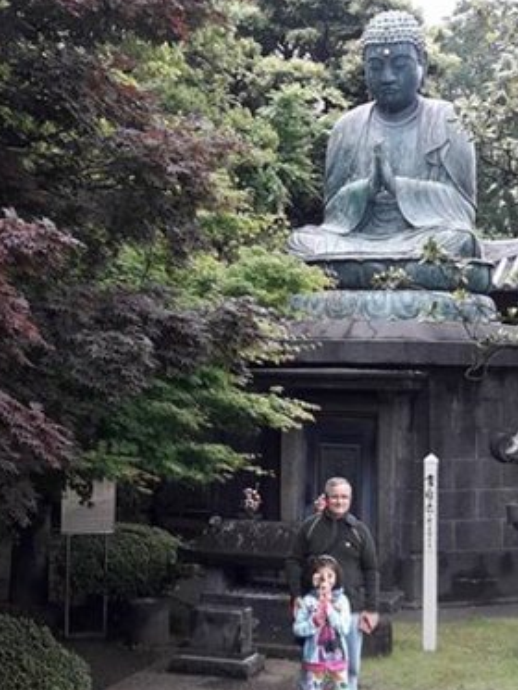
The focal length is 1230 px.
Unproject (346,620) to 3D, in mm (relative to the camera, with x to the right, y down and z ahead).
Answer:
(552, 1730, 7683)

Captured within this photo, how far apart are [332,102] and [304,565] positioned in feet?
50.5

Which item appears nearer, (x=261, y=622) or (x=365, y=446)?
(x=261, y=622)

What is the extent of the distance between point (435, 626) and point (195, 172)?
208 inches

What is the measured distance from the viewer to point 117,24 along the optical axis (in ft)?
23.8

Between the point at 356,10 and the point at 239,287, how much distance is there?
13846 millimetres

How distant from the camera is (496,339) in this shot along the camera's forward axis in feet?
41.3

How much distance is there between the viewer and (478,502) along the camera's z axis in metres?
13.1

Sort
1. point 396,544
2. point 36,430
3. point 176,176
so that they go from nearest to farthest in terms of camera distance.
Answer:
point 36,430
point 176,176
point 396,544

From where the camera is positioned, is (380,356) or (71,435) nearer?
(71,435)

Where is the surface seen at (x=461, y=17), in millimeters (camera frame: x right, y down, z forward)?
(4837, -7812, 29365)

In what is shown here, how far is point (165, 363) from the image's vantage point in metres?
7.72

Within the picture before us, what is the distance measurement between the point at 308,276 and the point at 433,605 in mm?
3258

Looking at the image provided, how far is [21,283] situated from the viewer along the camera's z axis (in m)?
7.07

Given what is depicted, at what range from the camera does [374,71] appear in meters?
14.9

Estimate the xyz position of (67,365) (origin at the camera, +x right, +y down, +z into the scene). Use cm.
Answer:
(-111, 12, 714)

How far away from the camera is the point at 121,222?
305 inches

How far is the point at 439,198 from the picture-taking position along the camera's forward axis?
14381 millimetres

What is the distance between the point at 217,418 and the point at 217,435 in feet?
6.17

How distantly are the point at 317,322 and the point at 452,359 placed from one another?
4.92ft

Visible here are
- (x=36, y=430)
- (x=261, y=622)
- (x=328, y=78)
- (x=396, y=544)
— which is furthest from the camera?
(x=328, y=78)

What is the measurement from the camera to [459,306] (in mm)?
13164

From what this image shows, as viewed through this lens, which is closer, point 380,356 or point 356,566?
point 356,566
